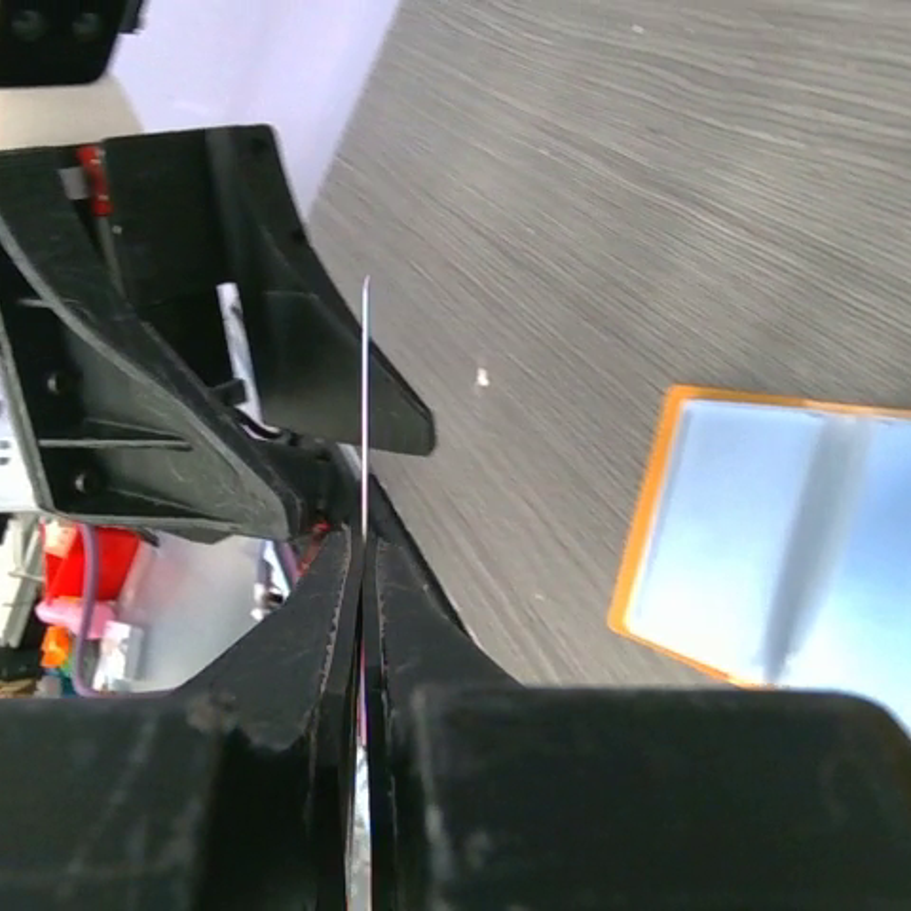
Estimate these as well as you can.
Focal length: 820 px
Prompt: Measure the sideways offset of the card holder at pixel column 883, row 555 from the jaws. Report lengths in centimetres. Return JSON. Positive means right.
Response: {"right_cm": 15.5}

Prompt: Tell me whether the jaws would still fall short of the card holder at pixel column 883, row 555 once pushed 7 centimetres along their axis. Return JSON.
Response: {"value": false}

